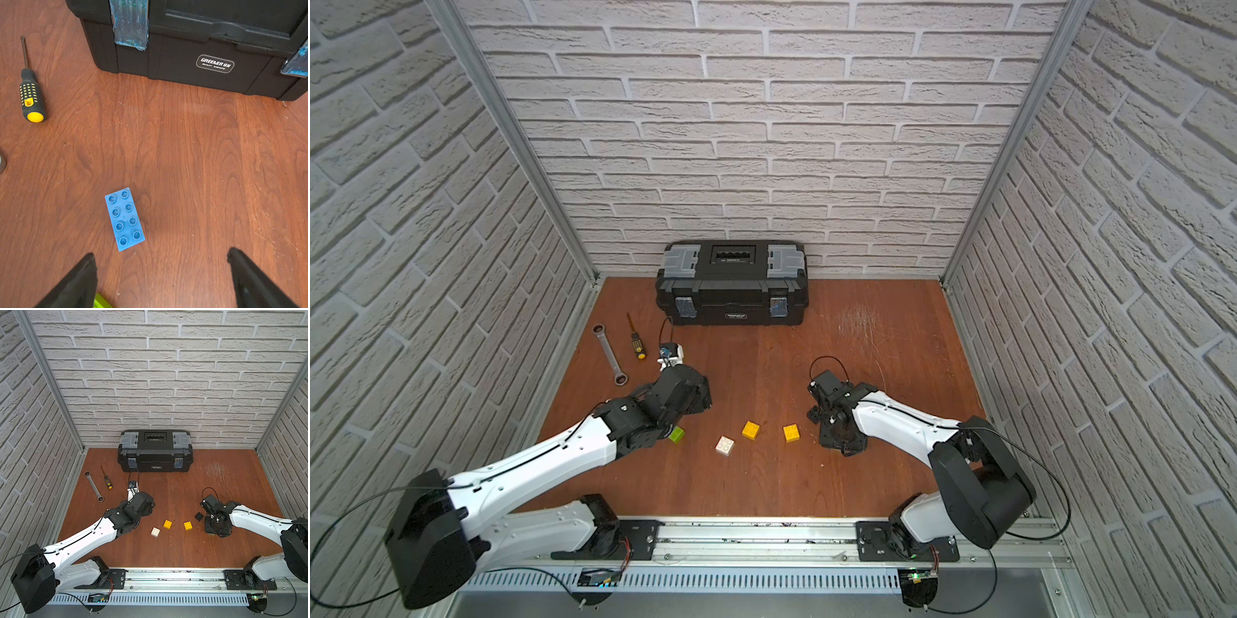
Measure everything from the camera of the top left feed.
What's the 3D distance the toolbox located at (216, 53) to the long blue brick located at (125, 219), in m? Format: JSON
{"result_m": 0.244}

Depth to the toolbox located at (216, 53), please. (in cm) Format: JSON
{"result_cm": 24.3}

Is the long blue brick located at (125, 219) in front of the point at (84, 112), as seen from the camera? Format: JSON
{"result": true}

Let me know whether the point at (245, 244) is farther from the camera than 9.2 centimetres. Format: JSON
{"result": true}

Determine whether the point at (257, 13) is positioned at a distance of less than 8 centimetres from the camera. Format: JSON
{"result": false}

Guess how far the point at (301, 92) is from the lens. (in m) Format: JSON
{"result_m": 0.285}

